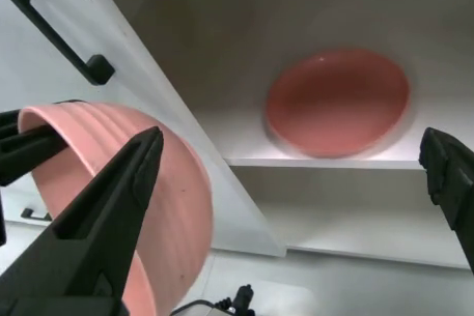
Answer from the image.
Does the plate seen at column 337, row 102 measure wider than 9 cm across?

yes

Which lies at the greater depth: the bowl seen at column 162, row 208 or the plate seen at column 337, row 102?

plate

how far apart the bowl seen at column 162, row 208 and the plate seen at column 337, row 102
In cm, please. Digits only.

28.6

